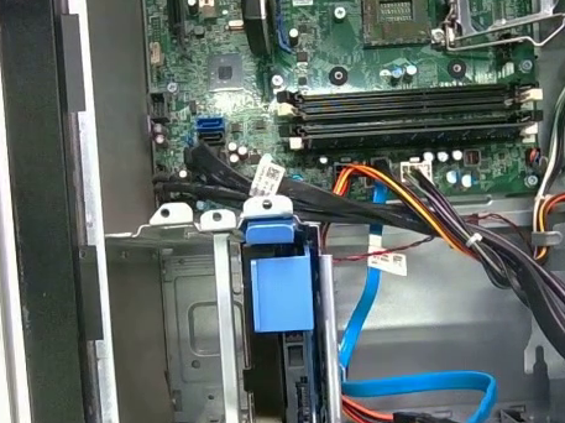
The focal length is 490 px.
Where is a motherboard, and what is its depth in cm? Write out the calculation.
Position in the image: (319, 72)
Endpoints: (150, 85), (535, 85)
Apparent span = 535 - 150 = 385 px
True span ≈ 24.1 cm
Depth = focal length · true span / apparent span = 490 · 24.1 / 385 = 30.7 cm
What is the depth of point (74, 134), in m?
0.162
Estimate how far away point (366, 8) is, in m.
0.307
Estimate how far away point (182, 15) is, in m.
0.303
